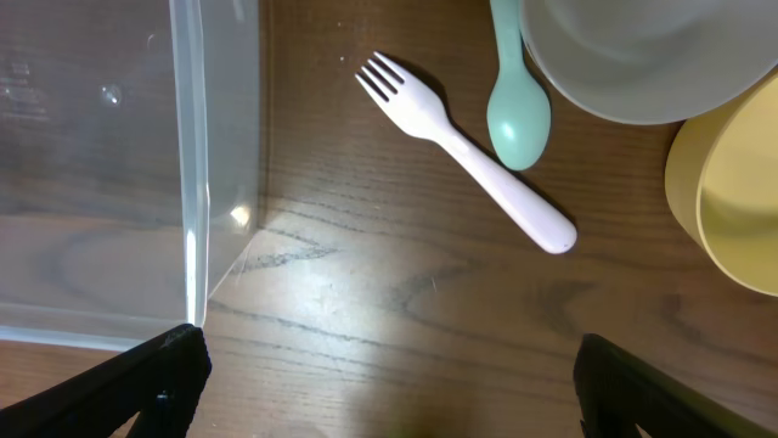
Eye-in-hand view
Which vertical edge of the frame is not the closest one to the yellow bowl located at (x=744, y=183), left or right?
left
If this photo were cut into a left photo and a right photo, which one, right or left, would the yellow bowl located at (x=744, y=183) mostly fit into?
right
